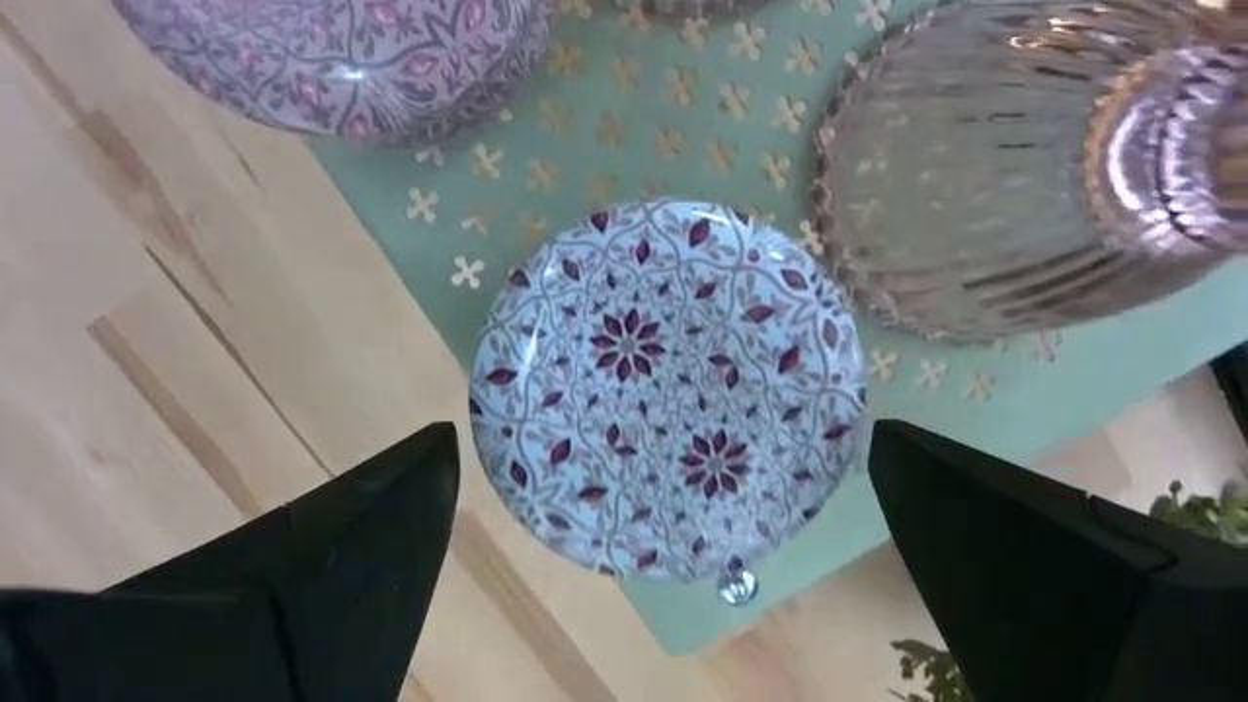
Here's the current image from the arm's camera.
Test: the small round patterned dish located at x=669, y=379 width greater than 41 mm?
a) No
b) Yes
b
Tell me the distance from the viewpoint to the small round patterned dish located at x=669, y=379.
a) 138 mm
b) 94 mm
b
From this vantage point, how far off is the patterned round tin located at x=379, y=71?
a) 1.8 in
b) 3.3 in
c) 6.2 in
b
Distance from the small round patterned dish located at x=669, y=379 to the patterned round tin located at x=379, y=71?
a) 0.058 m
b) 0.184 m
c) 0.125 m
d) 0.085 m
a
